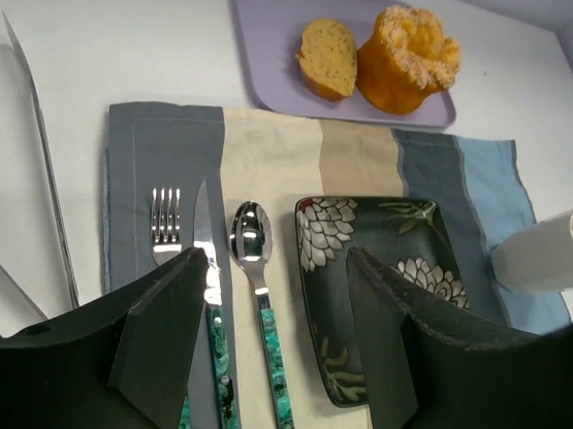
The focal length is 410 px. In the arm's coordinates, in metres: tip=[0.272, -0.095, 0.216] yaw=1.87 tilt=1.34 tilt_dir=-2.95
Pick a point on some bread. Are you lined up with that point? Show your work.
Bread: pixel (327, 52)
Spot straight below the gripper: (181, 329)
Offset right in the image ≈ 0.135 m
Offset up in the image ≈ 0.325 m
Image right, in the arm's axes = (cos(yaw), sin(yaw)) = (cos(1.87), sin(1.87)) = (-0.295, 0.956)
Image up, in the arm's axes = (-sin(yaw), cos(yaw)) = (-0.956, -0.295)
Move = offset right × image right + offset up × image up = 0.135 × (-0.295, 0.956) + 0.325 × (-0.956, -0.295) = (-0.351, 0.033) m
New position = tip + move = (0.272, -0.095) + (-0.351, 0.033) = (-0.079, -0.062) m
Distance to move = √((-0.351)² + 0.033²) = 0.353 m
Lined up (within 0.02 m)? 0.353 ≥ 0.02, so no
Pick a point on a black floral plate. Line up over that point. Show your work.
Black floral plate: pixel (402, 229)
Spot straight below the gripper: (181, 329)
Offset right in the image ≈ 0.228 m
Offset up in the image ≈ 0.119 m
Image right, in the arm's axes = (cos(yaw), sin(yaw)) = (cos(1.87), sin(1.87)) = (-0.295, 0.956)
Image up, in the arm's axes = (-sin(yaw), cos(yaw)) = (-0.956, -0.295)
Move = offset right × image right + offset up × image up = 0.228 × (-0.295, 0.956) + 0.119 × (-0.956, -0.295) = (-0.181, 0.183) m
New position = tip + move = (0.272, -0.095) + (-0.181, 0.183) = (0.091, 0.088) m
Distance to move = √((-0.181)² + 0.183²) = 0.257 m
Lined up to begin with (within 0.02 m)? 0.257 ≥ 0.02, so no
